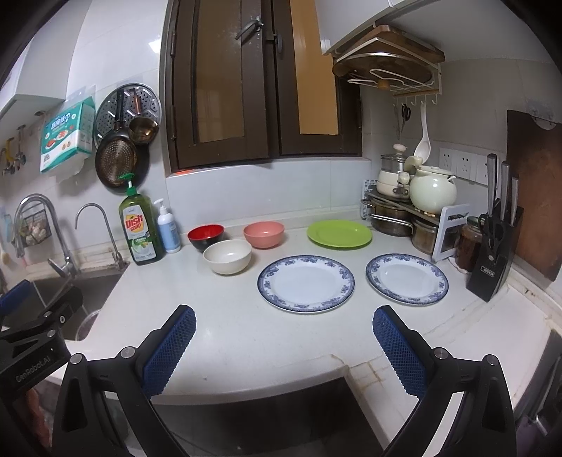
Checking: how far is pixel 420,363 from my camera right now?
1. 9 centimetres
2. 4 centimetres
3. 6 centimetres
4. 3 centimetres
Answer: 3
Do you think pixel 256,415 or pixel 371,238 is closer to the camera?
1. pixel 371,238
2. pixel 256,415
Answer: 2
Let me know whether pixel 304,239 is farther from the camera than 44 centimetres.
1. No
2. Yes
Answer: 2
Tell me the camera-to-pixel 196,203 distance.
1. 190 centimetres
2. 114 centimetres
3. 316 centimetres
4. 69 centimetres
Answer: 4
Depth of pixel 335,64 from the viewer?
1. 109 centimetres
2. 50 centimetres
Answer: 2
